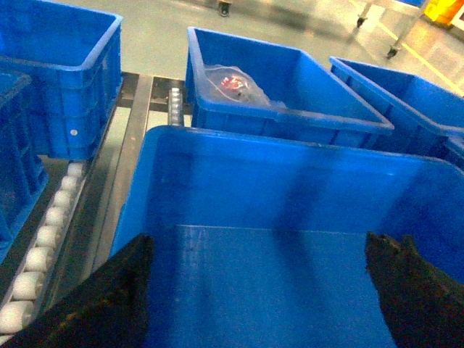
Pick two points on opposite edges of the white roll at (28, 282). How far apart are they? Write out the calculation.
Actual size ~ 3.2 cm
Edge pixels: (28, 272), (28, 299)
Size in the image = 299 - 272 = 27 px
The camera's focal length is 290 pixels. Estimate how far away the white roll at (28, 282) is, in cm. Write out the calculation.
Depth = focal length * actual size / size in the image = 290 * 3.2 / 27 = 34.4 cm
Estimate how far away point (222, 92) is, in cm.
58.2
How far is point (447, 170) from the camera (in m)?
0.425
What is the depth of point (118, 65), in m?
0.718
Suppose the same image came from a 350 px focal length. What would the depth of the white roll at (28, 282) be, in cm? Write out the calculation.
Depth = focal length * actual size / size in the image = 350 * 3.2 / 27 = 41.5 cm
